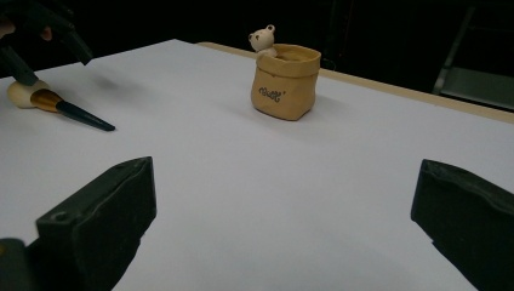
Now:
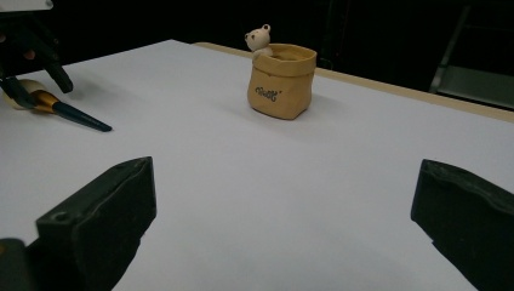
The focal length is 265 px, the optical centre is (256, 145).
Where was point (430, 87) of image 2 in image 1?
[434, 89]
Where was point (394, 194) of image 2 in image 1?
[398, 197]
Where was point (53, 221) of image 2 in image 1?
on the gripper
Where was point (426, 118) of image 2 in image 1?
[430, 120]
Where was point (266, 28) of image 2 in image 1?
[270, 28]
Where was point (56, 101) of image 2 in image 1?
[59, 100]
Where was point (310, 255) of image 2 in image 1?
[314, 258]
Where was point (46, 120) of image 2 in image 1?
[49, 119]
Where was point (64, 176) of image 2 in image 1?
[67, 175]
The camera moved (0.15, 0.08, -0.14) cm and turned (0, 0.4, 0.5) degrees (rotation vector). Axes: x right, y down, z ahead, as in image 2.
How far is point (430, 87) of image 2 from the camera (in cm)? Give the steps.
Match in image 1: (434, 89)
Lens distortion: small
Without the rotation = (434, 89) rotated by (0, -0.4, -0.5) degrees = (431, 88)
Parallax in x = 431 − 430 = 1 px, too small to triangulate
Depth by eye ≈ 143.6 cm
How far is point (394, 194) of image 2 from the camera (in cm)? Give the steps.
Match in image 1: (398, 197)
Lens distortion: small
Without the rotation = (398, 197) rotated by (0, -0.4, -0.5) degrees = (396, 196)
Parallax in x = 396 − 394 = 2 px, too small to triangulate
Depth by eye ≈ 22.9 cm
